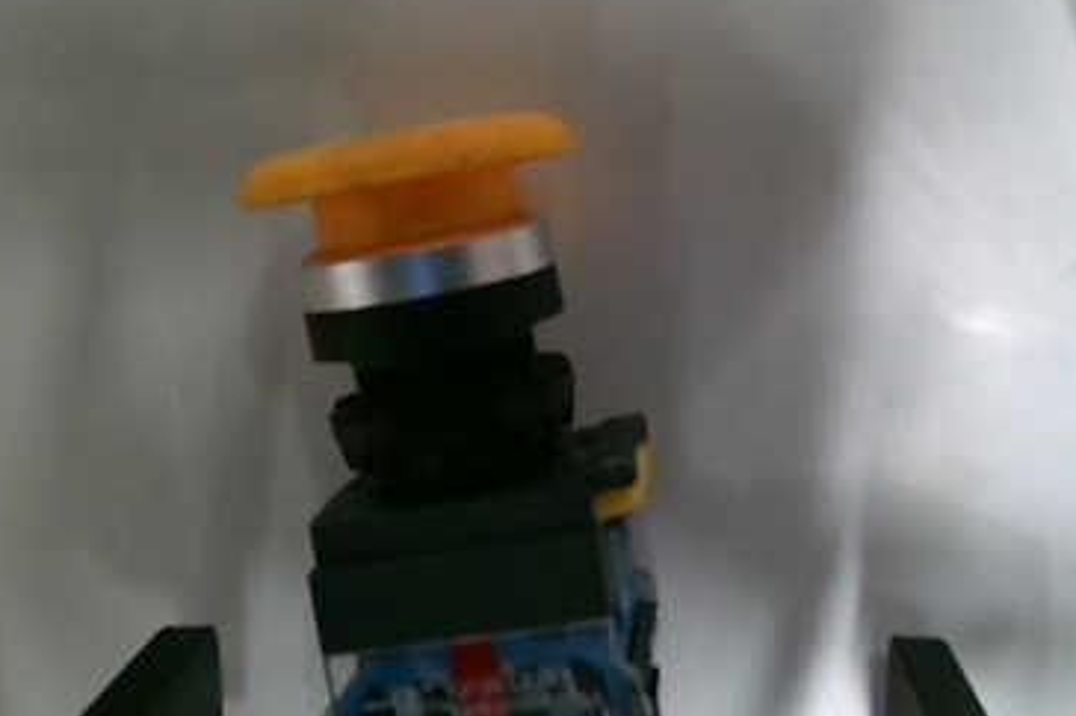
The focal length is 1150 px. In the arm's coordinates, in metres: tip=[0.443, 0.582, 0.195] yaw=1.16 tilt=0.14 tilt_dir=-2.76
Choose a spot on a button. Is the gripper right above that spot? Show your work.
Button: pixel (453, 454)
Going straight down, the gripper lands at: (564, 663)
Error right in the image ≈ -0.007 m
Error up in the image ≈ 0.038 m
Image right, in the arm's axes = (cos(yaw), sin(yaw)) = (cos(1.16), sin(1.16)) = (0.399, 0.917)
Image up, in the arm's axes = (-sin(yaw), cos(yaw)) = (-0.917, 0.399)
Move = error right × image right + error up × image up = -0.007 × (0.399, 0.917) + 0.038 × (-0.917, 0.399) = (-0.038, 0.009) m
New position = tip + move = (0.443, 0.582) + (-0.038, 0.009) = (0.405, 0.591) m
Distance to move = √((-0.038)² + 0.009²) = 0.039 m
Lined up (within 0.02 m)? 0.039 ≥ 0.02, so no
